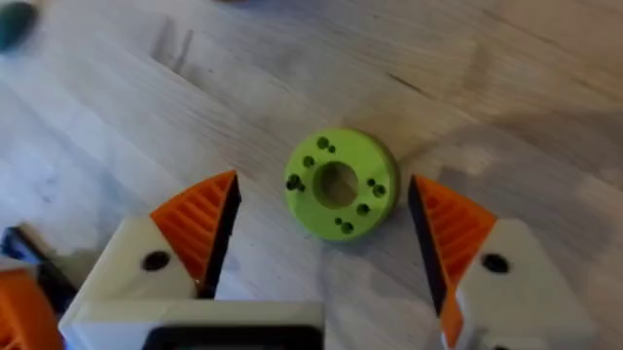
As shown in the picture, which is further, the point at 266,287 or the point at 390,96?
the point at 266,287

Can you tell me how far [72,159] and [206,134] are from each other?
19.9 centimetres

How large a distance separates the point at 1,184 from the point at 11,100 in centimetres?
11.3

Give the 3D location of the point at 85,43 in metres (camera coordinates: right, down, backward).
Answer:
(-0.265, -0.146, -0.408)

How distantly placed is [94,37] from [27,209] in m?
0.241

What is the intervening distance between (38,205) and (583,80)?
57.4 cm

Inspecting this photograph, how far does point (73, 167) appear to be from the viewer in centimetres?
42.0

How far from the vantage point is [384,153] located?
262mm

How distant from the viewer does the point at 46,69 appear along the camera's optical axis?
43.6cm

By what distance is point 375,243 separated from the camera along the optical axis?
28.4 cm

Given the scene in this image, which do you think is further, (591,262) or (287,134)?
(287,134)

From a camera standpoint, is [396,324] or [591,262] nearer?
[591,262]

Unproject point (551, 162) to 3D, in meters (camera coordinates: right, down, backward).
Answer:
(0.156, -0.005, -0.235)

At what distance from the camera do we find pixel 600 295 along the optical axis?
9.07 inches

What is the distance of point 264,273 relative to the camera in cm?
32.4

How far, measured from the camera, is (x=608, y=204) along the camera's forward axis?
0.225 meters

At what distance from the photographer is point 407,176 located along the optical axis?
0.893 ft

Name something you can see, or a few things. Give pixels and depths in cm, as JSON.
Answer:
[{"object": "lime-green disc", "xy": [340, 185], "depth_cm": 28.9}, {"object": "dark green vegetable", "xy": [15, 22], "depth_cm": 44.4}]
